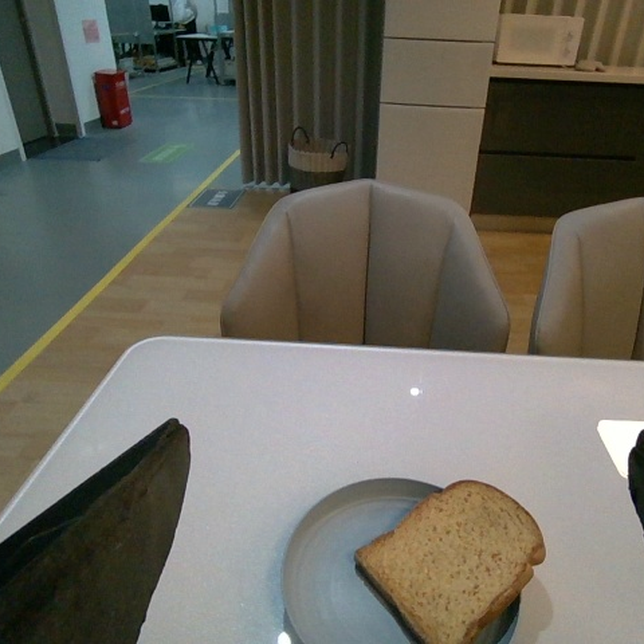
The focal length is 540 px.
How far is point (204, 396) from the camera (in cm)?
69.9
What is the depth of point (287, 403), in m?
0.692
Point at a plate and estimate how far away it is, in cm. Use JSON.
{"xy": [329, 604], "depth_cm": 43.8}
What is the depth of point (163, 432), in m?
0.092
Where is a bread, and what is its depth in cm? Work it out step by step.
Location: (452, 566)
Endpoints: (394, 612), (521, 507)
Size in the image = √((521 − 394)² + (612 − 507)²) = 165 px
Actual size ≈ 14.4 cm
Distance = focal length × actual size ÷ size in the image = 540 × 14.4 ÷ 165 = 47.1 cm
